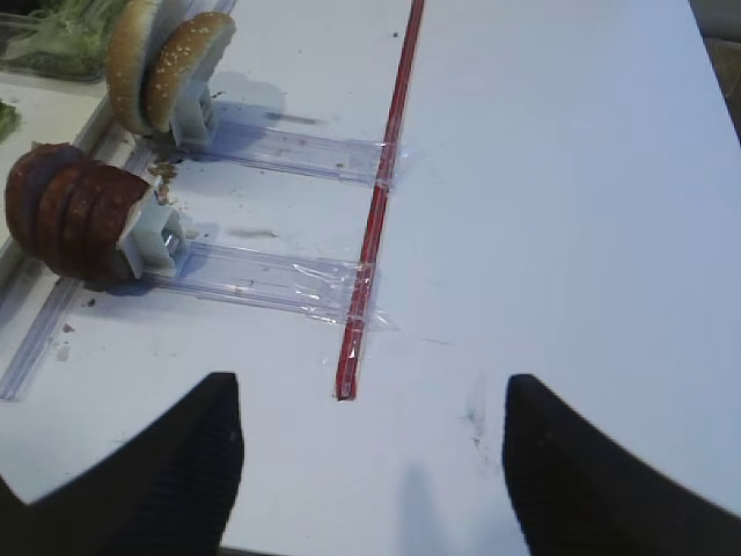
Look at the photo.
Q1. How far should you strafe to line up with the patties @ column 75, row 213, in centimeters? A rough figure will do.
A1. 15 centimeters to the left.

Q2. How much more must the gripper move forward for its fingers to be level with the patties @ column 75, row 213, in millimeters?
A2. Around 175 millimeters to go.

